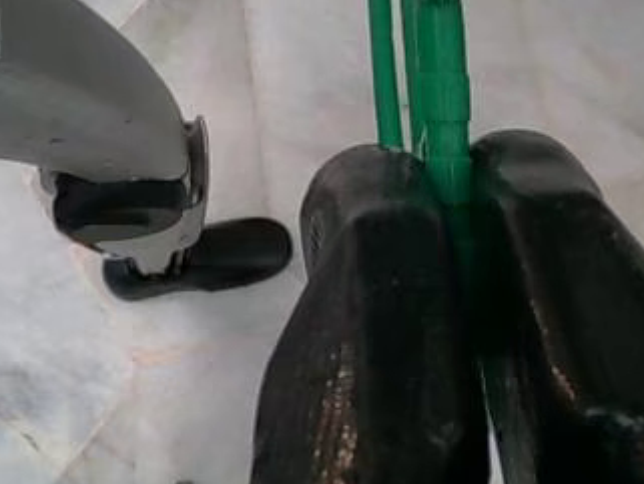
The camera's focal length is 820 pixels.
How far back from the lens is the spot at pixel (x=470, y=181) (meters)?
0.083m.
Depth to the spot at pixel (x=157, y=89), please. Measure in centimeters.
42.5cm.
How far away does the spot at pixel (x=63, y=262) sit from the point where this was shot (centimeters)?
77.9cm.
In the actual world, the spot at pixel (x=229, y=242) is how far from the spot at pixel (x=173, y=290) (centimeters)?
6.8cm.
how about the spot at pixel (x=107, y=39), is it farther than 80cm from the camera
No.
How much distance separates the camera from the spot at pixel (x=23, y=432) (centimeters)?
74.6cm.
